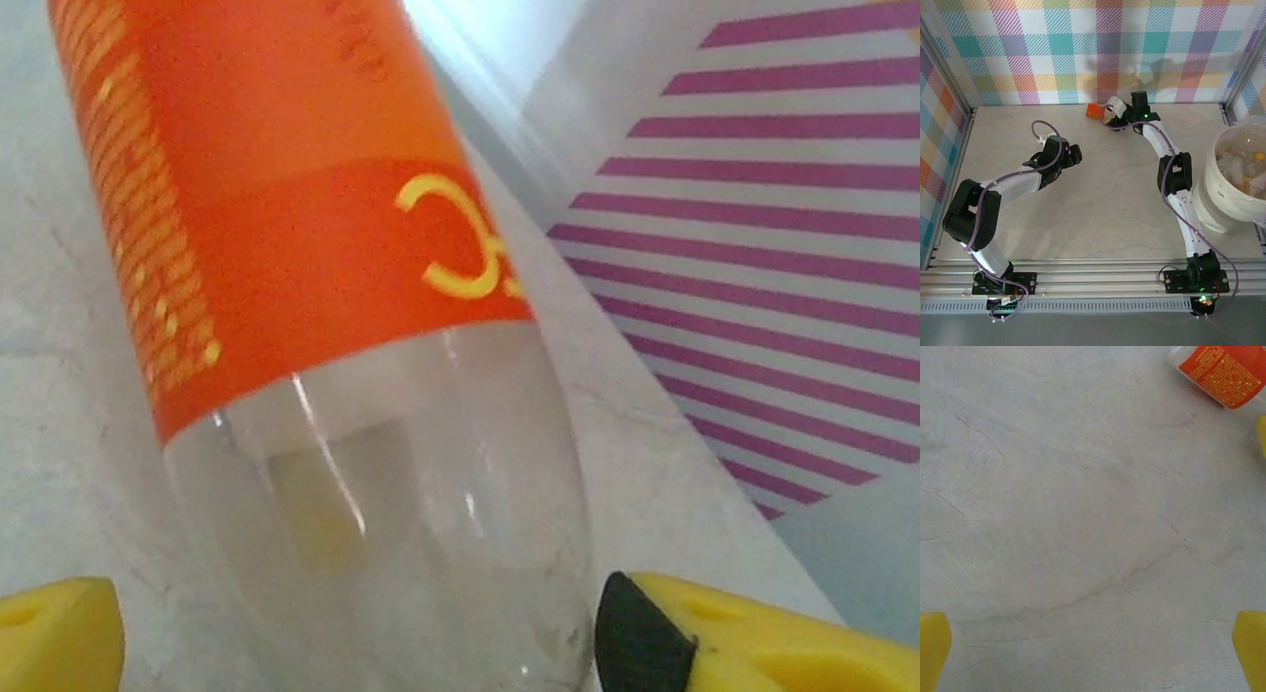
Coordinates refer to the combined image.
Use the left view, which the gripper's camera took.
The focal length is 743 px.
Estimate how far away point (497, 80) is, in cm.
19.1
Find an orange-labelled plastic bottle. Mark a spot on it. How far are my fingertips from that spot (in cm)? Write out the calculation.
Where the fingertips would meet: pixel (363, 617), depth: about 9.3 cm
Orange-labelled plastic bottle: pixel (295, 222), depth: about 9.0 cm
Ahead = object depth - fingertip depth = 9.0 - 9.3 = -0.3 cm
Right of the fingertips: about -0.8 cm
Down from the fingertips: about -4.9 cm
Total distance = sqrt(ahead^2 + right^2 + down^2) = sqrt((-0.3)^2 + (-0.8)^2 + (-4.9)^2) = 5.0 cm
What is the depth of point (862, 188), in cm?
13.1
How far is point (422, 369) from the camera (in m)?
0.086
